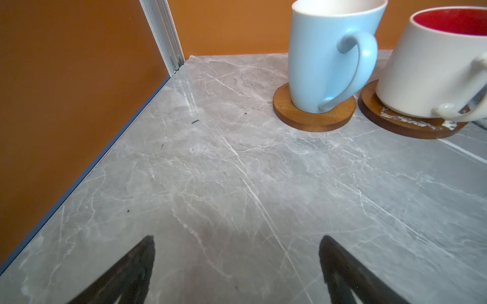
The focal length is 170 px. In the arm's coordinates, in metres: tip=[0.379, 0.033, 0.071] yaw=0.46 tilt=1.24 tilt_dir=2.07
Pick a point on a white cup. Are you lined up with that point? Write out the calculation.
White cup: at (433, 76)
Spot straight below the gripper: (243, 271)
Error right in the image: about 0.193 m
Error up in the image: about 0.130 m
Image right, in the arm's axes = (cos(yaw), sin(yaw)) = (cos(0.46), sin(0.46)) = (0.896, 0.444)
Image up, in the arm's axes = (-sin(yaw), cos(yaw)) = (-0.444, 0.896)
Move = error right * image right + error up * image up = 0.193 * (0.896, 0.444) + 0.130 * (-0.444, 0.896) = (0.115, 0.202) m
New position = tip + move = (0.379, 0.033) + (0.115, 0.202) = (0.494, 0.235) m
Length of the move = sqrt(0.115^2 + 0.202^2) = 0.232 m
Lined up (within 0.02 m)? 0.232 >= 0.02, so no
